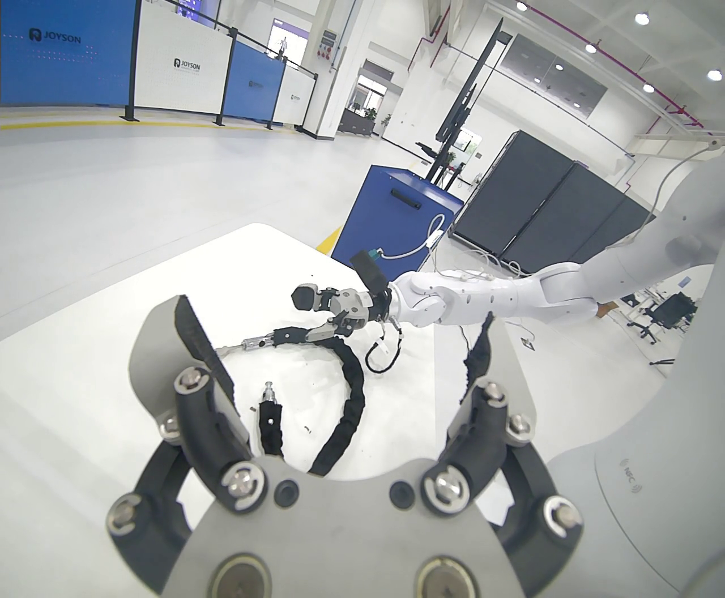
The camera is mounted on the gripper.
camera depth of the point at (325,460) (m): 0.35
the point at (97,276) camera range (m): 1.15
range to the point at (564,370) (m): 2.33
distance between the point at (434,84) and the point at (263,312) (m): 7.00
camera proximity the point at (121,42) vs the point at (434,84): point at (121,42)
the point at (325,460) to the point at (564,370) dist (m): 2.82
